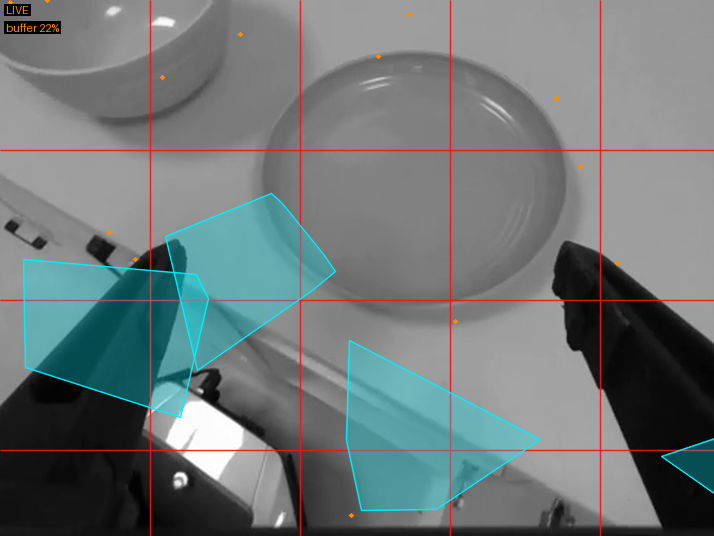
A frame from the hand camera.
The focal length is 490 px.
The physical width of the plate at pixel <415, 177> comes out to 7 in.
